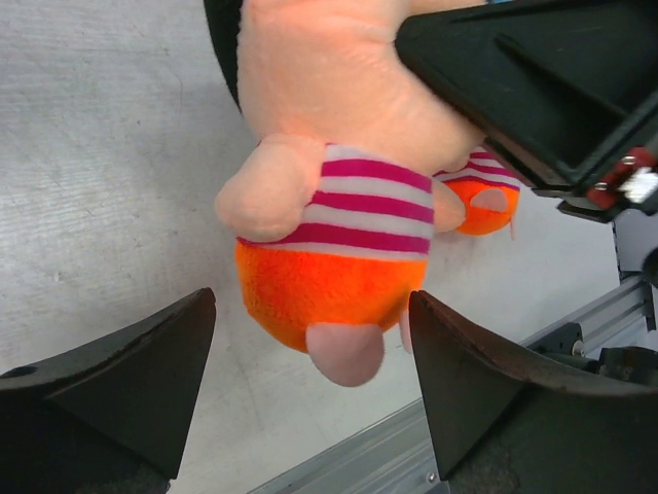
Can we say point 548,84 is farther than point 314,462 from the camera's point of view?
No

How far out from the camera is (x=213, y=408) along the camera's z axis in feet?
0.916

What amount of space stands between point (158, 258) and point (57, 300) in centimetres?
6.1

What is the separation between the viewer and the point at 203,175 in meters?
0.279

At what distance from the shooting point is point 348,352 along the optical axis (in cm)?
13.8

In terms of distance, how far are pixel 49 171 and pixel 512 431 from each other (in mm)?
266

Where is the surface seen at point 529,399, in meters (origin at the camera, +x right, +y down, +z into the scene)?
(0.031, 0.023, 0.061)

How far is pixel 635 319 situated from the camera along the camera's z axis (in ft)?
1.979

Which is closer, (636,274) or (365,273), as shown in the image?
(365,273)

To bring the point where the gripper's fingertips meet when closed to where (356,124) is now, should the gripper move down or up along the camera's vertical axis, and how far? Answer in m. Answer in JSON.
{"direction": "up", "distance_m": 0.059}

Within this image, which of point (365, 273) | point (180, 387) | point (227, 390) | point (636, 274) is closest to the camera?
point (180, 387)

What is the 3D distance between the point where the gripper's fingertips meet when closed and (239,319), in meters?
0.155

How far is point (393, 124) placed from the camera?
0.443ft

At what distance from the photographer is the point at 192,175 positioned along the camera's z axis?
10.85 inches

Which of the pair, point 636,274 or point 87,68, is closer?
point 87,68

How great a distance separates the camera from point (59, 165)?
0.774 feet

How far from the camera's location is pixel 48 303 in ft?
0.761

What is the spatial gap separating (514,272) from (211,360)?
0.344 m

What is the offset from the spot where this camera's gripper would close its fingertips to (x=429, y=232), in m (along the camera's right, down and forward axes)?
(0.043, -0.024, 0.002)

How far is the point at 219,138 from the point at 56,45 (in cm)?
10.6

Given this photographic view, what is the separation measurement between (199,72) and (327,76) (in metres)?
0.190

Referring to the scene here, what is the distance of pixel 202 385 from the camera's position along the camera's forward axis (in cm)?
27.6

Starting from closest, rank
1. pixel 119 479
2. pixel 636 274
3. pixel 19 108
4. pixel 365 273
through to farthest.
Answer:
pixel 119 479
pixel 365 273
pixel 19 108
pixel 636 274

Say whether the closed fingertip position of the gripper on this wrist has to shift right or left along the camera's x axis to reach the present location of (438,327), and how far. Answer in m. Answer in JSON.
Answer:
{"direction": "right", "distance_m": 0.036}

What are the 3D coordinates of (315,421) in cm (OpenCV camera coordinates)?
(-0.9, 13.5, 32.0)

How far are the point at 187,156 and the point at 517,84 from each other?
0.699 ft

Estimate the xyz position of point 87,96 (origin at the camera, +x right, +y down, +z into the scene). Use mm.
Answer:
(-146, -95, 244)
